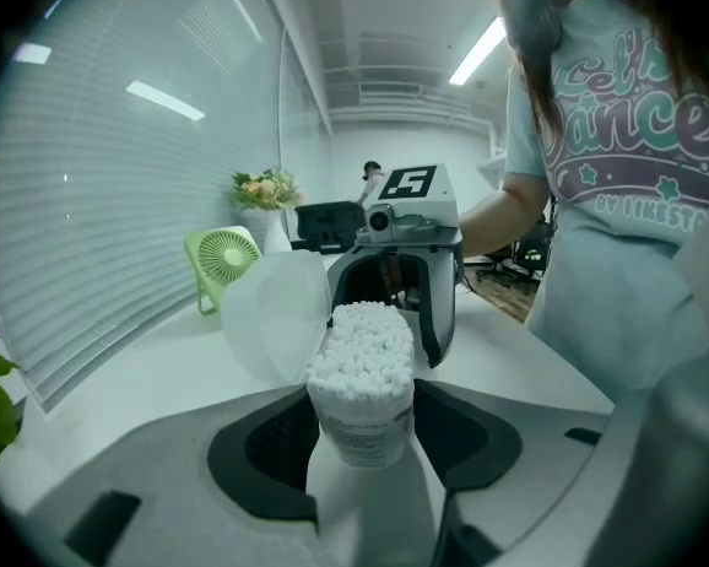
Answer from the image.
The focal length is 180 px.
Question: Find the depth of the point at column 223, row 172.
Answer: Approximately 19.1 inches

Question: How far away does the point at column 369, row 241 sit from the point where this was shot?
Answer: Approximately 7.2 inches

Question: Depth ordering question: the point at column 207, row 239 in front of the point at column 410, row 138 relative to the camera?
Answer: Yes

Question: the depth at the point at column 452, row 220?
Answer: Approximately 5.9 inches

